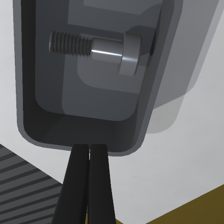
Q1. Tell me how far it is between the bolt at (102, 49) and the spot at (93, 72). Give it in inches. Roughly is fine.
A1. 2

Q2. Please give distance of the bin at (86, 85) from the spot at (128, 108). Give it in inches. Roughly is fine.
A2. 2

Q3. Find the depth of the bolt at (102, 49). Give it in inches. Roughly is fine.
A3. 10

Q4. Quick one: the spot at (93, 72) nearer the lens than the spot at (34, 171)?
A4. Yes

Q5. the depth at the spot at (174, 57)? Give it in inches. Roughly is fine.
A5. 12

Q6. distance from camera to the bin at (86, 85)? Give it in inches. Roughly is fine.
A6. 12

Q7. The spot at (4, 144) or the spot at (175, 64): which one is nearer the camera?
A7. spot at (175, 64)

